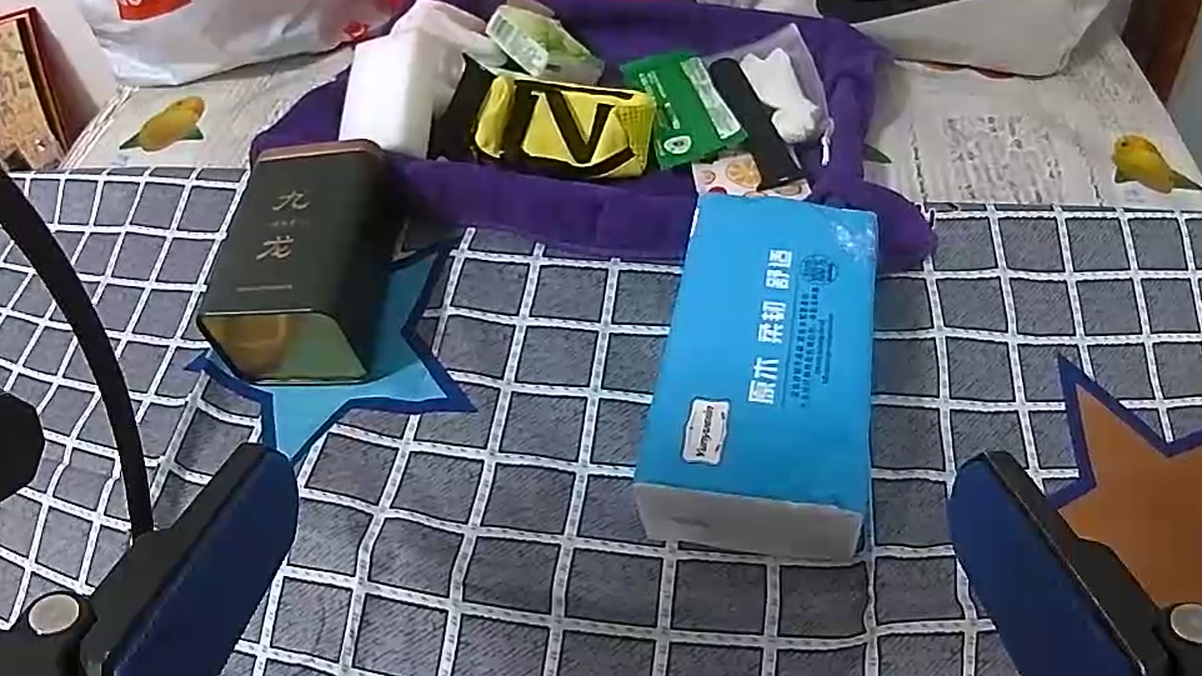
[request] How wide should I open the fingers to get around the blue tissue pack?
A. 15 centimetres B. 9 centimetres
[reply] B
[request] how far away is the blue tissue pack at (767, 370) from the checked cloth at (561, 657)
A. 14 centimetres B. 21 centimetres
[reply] A
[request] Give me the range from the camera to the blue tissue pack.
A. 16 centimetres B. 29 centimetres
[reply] B
